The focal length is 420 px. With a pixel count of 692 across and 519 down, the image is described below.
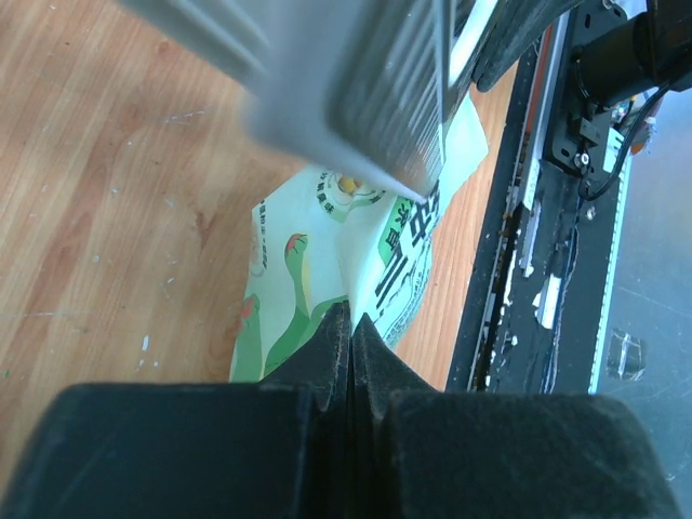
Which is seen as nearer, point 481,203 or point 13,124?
point 13,124

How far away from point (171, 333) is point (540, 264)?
0.992ft

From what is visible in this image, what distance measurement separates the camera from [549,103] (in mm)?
395

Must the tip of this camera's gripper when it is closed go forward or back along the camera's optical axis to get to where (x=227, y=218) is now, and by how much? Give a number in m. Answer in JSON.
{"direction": "forward", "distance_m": 0.113}

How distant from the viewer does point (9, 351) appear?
213mm

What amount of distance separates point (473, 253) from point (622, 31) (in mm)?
230

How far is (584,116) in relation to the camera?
39.9 cm

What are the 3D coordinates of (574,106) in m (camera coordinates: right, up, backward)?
(0.211, 0.149, -0.397)

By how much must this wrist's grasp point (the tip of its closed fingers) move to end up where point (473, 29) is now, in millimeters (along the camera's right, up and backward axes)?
(21, 57, 80)

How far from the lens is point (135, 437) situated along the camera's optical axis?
3.1cm

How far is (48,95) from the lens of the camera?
227mm

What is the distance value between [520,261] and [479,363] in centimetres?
9.5

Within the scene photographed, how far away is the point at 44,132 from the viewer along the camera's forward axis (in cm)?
22.6

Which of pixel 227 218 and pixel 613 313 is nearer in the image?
pixel 227 218

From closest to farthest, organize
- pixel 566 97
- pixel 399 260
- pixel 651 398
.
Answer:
pixel 399 260
pixel 566 97
pixel 651 398

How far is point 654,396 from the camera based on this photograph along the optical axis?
42.2 centimetres

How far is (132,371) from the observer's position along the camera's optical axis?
0.771ft

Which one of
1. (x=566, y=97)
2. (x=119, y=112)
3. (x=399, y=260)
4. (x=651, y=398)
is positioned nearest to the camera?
(x=399, y=260)

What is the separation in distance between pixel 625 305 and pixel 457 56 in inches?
17.11

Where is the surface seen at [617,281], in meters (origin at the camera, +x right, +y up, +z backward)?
(0.261, -0.018, -0.412)

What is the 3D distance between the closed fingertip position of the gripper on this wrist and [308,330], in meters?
0.02

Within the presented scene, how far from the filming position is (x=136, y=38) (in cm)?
24.8

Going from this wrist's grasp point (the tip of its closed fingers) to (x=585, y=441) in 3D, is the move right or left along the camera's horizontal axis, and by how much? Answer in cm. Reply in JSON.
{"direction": "right", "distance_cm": 1.8}

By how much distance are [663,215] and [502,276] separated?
0.769ft

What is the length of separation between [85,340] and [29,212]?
0.07m

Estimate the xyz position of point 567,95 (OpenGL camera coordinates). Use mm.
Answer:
(202, 158, -395)
